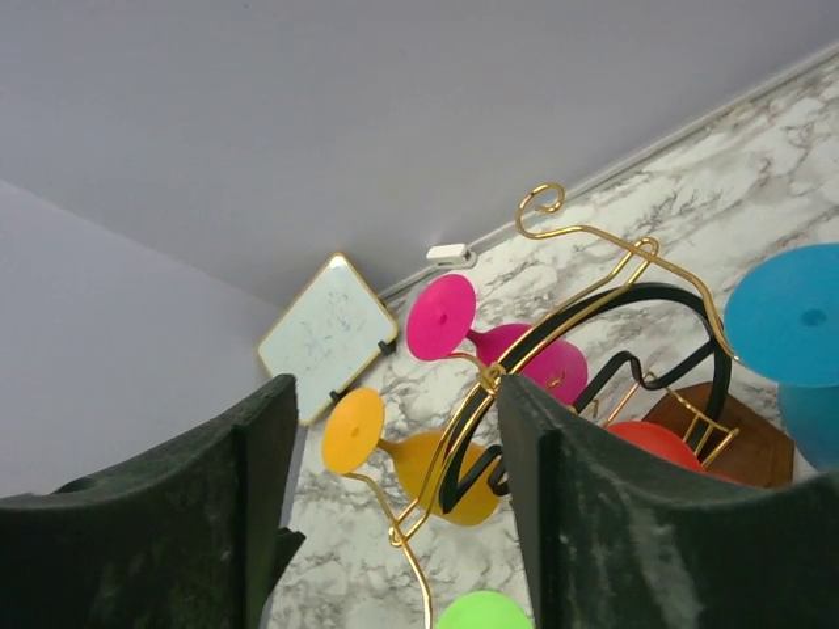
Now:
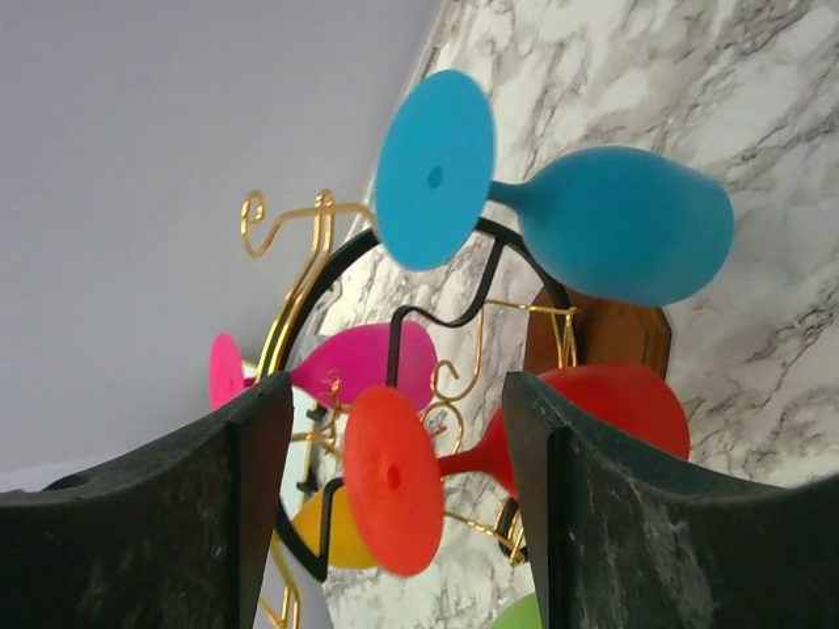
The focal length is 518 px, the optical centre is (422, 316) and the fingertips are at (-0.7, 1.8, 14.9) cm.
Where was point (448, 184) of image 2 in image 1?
[827, 330]
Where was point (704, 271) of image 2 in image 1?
out of view
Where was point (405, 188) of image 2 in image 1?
[775, 312]
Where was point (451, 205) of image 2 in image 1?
[825, 348]
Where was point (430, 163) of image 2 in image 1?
[812, 303]
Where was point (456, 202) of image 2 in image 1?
[830, 347]
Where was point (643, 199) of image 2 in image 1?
out of view
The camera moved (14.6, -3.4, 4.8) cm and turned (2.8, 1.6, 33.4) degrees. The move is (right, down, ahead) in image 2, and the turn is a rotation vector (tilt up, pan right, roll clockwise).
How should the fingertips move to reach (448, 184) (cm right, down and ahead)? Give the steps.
In image 1: (827, 330)
Lens distortion: small
Corrected for the turn = (827, 330) rotated by (-2.8, -1.6, -33.4) degrees = (752, 138)
Disparity in x = 752 − 448 = 304 px
Pixels from centre = 752 − 422 = 330 px
Depth = (focal length × move right − pixels from centre × move ahead) / disparity = (518 × 14.6 − 330 × 4.8) / 304 = (7562.8 − 1584) / 304 = 5978.8 / 304 = 19.7 cm
Right of the camera = (x − centre x) × depth / focal length = (448 − 422) × 19.7 / 518 = 1.0 cm
Down from the camera = (y − centre y) × depth / focal length = (184 − 316) × 19.7 / 518 = -5.0 cm
From the fingertips = (right, down, depth) − fingertips = (1.0, -5.0, 19.7) − (-0.7, 1.8, 14.9) = (1.7, -6.8, 4.8) cm
If I closed now, would that point be between the fingertips? no
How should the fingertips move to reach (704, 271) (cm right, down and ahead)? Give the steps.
In image 1: out of view, so can't triangulate
Depth by eye ≈ 25.7 cm
Right of the camera ≈ 14.2 cm
Down from the camera ≈ -2.3 cm
From the fingertips = (right, down, depth) − fingertips = (14.2, -2.3, 25.7) − (-0.7, 1.8, 14.9) = (14.9, -4.1, 10.8) cm
If I closed now, would that point be between the fingertips? no
